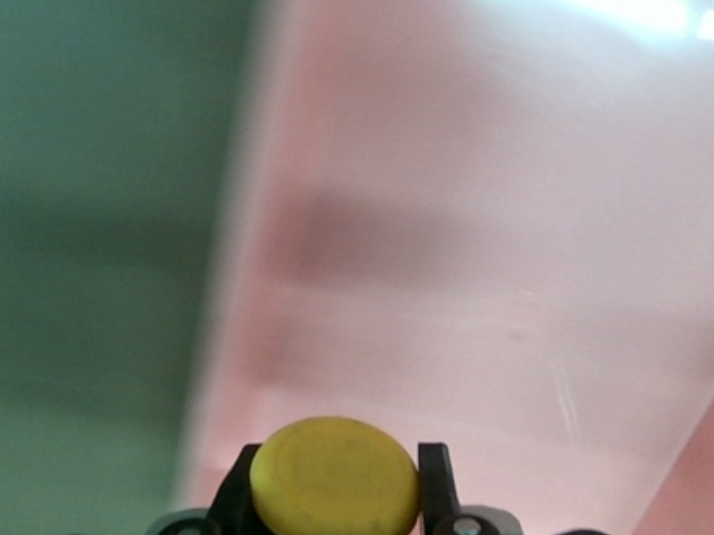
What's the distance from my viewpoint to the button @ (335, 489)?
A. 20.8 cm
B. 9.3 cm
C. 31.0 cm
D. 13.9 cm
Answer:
D
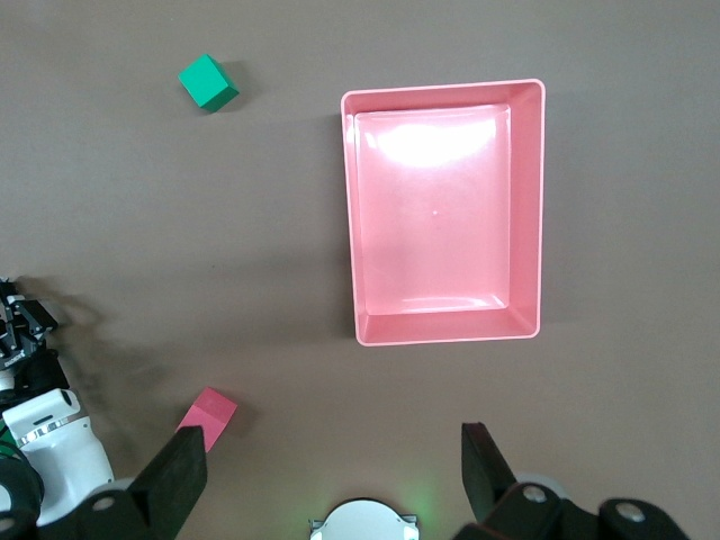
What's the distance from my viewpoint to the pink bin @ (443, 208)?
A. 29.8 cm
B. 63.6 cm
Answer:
B
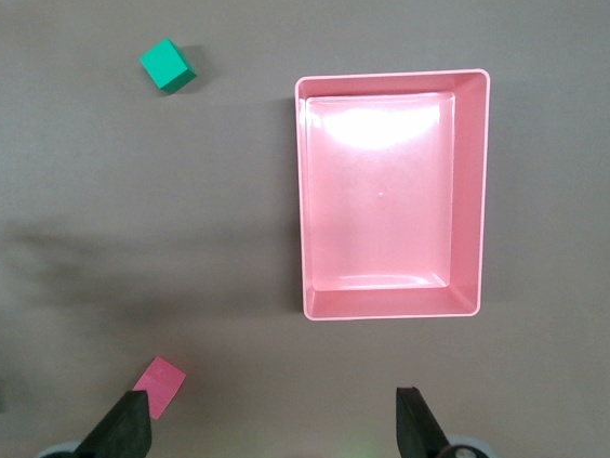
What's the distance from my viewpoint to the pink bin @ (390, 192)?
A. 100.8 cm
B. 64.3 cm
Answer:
B
